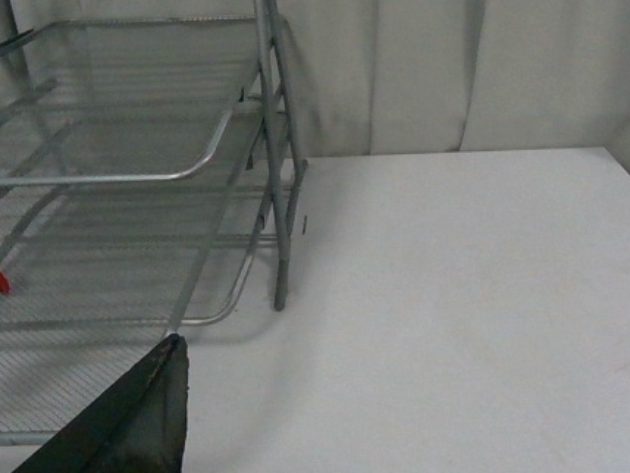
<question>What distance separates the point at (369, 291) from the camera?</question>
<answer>About 529 mm</answer>
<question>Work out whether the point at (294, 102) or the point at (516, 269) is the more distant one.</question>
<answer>The point at (294, 102)</answer>
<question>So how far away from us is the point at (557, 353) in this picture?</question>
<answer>About 447 mm</answer>
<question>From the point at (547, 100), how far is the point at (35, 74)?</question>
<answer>About 589 mm</answer>
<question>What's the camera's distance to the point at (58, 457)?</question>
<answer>About 74 mm</answer>
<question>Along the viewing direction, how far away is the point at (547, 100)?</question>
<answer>About 701 mm</answer>
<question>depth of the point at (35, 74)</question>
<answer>About 633 mm</answer>
